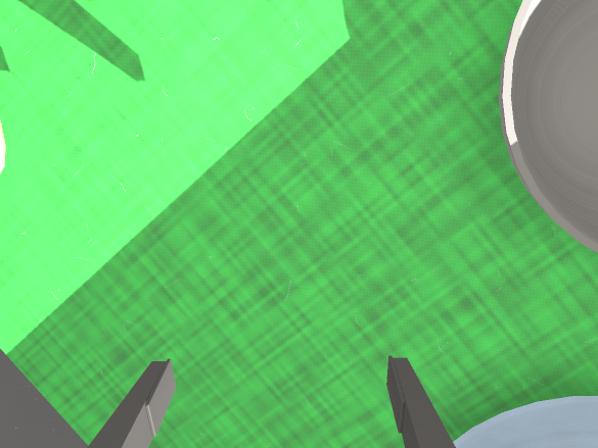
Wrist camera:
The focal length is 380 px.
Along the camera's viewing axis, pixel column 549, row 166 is 18.5 centimetres out.
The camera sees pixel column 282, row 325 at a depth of 23.6 centimetres.
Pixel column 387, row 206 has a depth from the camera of 21.4 centimetres.
